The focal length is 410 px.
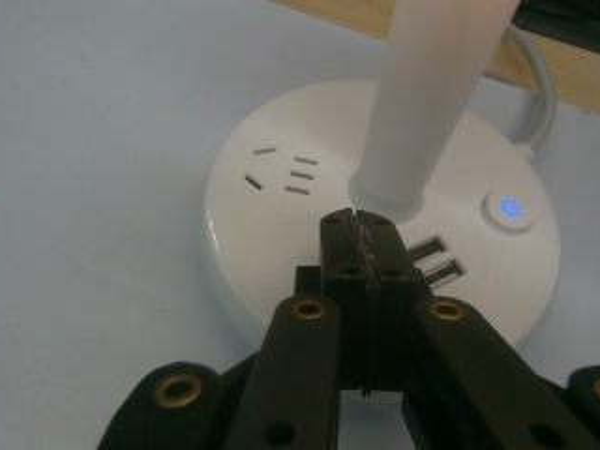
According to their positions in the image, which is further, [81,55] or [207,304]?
[81,55]

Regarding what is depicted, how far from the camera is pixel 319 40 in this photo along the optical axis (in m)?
0.224

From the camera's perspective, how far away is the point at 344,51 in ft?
0.724

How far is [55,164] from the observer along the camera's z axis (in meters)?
0.166

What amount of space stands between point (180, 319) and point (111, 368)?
0.080ft

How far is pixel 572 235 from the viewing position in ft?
0.540

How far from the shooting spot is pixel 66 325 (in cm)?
13.2

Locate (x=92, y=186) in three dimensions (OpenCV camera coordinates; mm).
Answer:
(-81, -15, 162)

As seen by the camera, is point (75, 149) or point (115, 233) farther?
point (75, 149)

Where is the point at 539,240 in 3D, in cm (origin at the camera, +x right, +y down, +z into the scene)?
(7.5, 0.5, 12.5)

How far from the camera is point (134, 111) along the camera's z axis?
0.185m

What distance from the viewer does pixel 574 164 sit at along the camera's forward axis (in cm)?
18.7

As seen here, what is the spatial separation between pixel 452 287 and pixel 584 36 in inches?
73.71

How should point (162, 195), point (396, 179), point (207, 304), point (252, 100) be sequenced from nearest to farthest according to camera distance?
point (396, 179) < point (207, 304) < point (162, 195) < point (252, 100)

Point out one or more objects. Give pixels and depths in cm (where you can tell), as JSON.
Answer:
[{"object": "white stem", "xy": [430, 92], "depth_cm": 8.6}, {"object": "white cord", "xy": [546, 96]}, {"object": "round button", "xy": [509, 207], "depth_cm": 12.9}]

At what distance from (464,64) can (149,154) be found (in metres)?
0.134

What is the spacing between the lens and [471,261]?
0.393ft

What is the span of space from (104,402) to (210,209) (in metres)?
0.065
